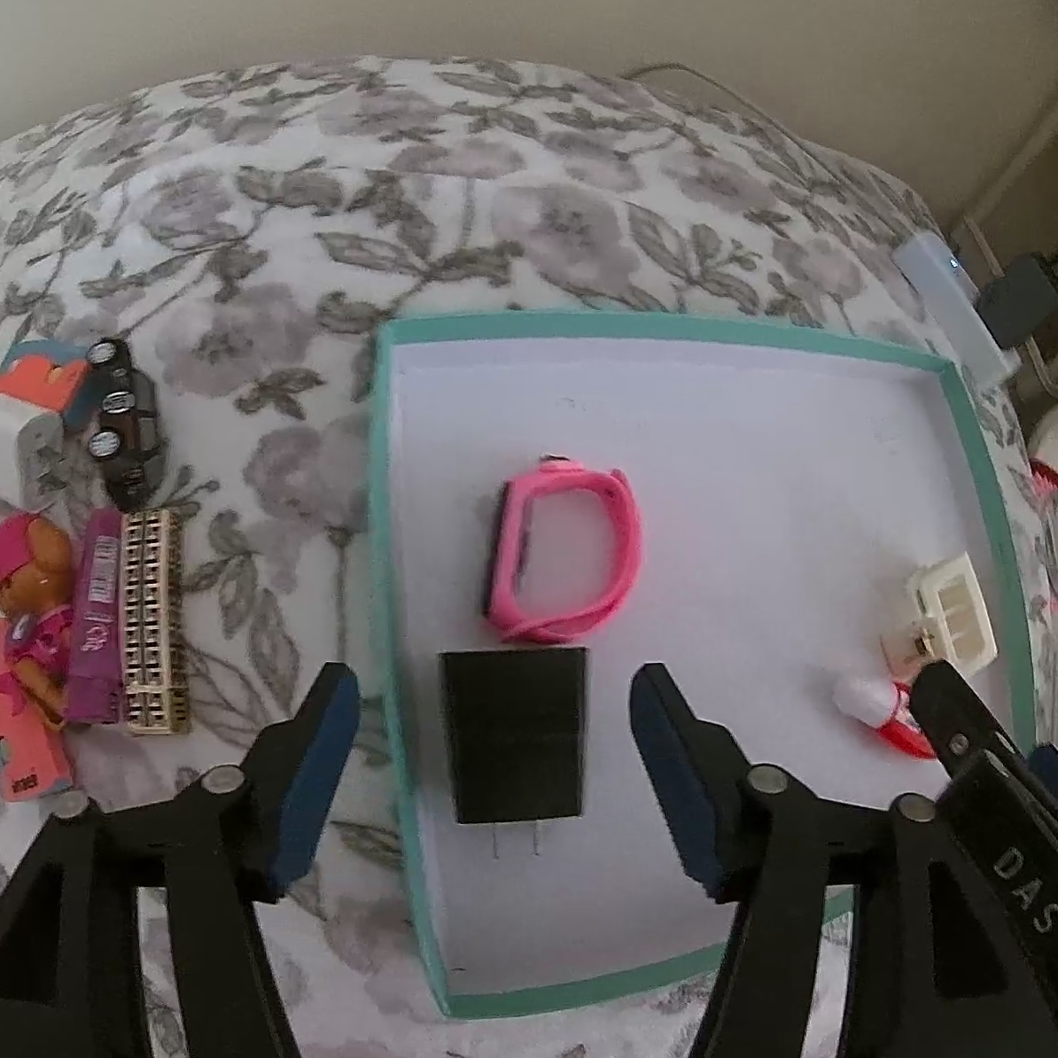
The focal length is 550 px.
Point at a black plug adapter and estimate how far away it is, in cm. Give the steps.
Location: (514, 734)
Edges: (445, 739), (585, 731)
Span in pixels = √((585 - 445)² + (739 - 731)²) = 140 px
Real span ≈ 3.9 cm
Distance from the camera = focal length · real span / span in pixels = 550 · 3.9 / 140 = 15.3 cm
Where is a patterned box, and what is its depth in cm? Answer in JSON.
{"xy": [151, 621], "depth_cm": 15.9}
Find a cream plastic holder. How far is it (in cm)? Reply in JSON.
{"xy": [952, 610], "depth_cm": 17.0}
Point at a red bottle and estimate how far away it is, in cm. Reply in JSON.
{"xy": [882, 710], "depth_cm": 16.2}
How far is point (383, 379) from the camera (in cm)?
17.1
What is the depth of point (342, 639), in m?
0.18
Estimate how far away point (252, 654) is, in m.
0.17
